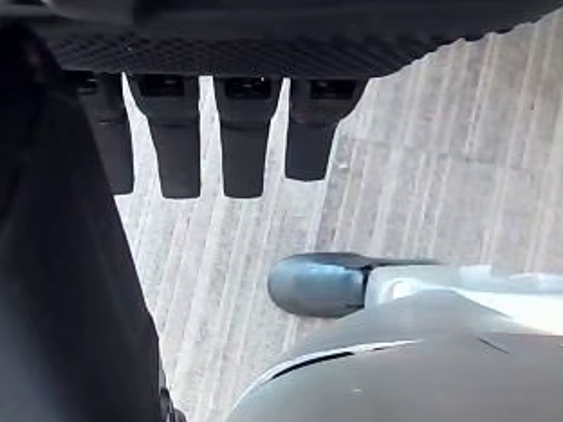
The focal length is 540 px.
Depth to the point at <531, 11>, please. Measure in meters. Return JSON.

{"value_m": 0.067}

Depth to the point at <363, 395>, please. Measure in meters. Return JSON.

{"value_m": 0.121}

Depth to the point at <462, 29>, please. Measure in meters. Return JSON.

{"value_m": 0.069}

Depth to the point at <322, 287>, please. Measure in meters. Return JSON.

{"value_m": 0.533}

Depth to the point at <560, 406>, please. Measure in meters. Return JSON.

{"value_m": 0.099}

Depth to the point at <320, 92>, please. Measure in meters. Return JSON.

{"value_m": 0.130}

